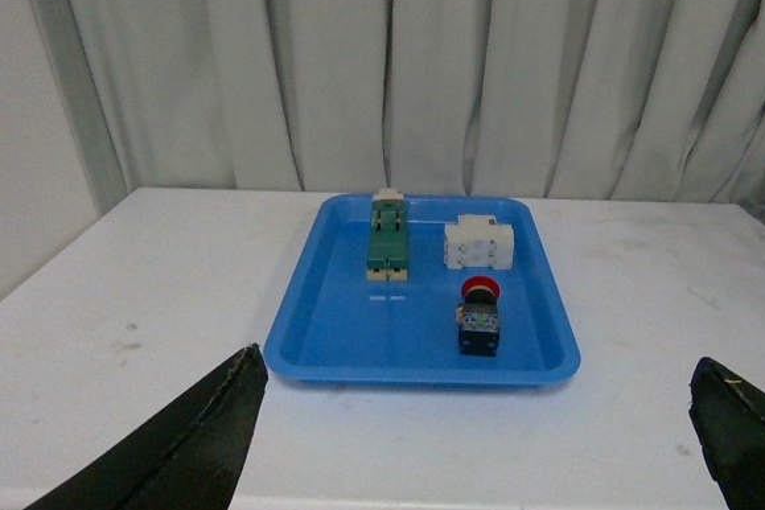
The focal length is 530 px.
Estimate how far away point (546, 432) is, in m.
0.41
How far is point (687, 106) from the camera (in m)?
0.66
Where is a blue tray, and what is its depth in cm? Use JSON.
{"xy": [348, 327], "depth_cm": 51.1}
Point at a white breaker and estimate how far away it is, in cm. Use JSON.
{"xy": [477, 241], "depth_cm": 58.2}
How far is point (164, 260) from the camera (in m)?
0.60
